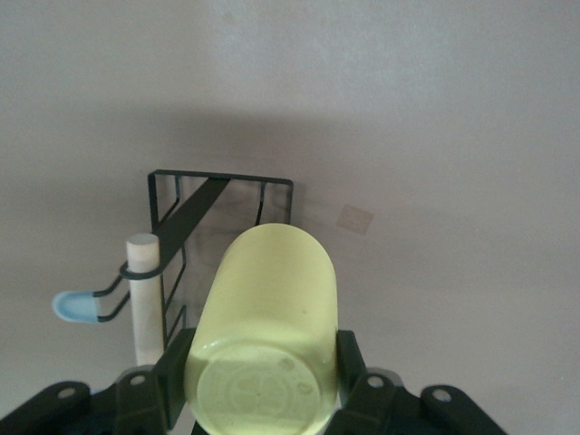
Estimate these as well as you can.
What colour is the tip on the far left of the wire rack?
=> It is light blue.
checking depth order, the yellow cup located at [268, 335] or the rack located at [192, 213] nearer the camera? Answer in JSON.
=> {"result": "yellow cup"}
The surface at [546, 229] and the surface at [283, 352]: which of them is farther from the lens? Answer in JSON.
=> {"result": "surface at [546, 229]"}
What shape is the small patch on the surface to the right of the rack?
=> It is roughly rectangular.
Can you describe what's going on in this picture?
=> A robot gripper with dark jaws is holding a smooth cup over a plain, pale surface. Just beyond it is a black wire rack with rounded light-coloured tips on its prongs. The lighting is dim, and a soft shadow falls behind the rack.
